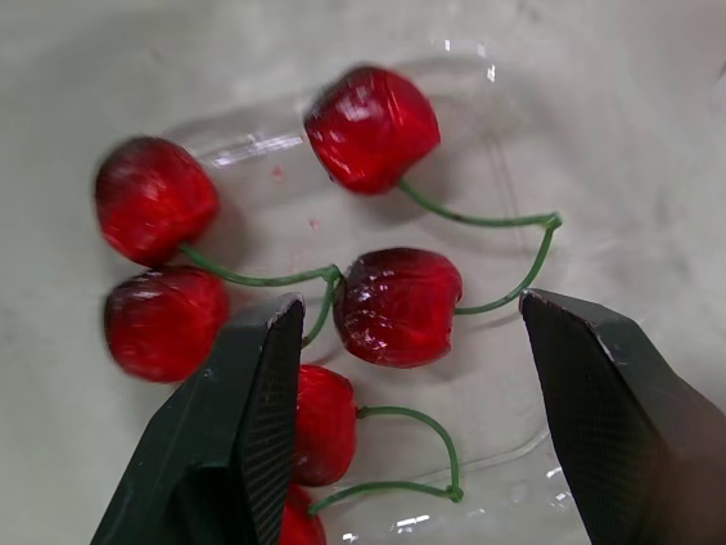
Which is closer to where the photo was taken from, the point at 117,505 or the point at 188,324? The point at 117,505.
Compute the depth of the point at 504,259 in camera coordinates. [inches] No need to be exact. Roughly 5 inches.
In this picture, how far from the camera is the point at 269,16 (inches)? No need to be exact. Roughly 5 inches.
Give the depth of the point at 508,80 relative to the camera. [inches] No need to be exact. Roughly 5 inches.
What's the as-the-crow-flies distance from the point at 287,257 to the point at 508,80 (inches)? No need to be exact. Roughly 3 inches.
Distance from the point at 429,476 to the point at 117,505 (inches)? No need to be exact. Roughly 4 inches.
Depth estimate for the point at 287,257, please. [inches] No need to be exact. Roughly 5 inches.
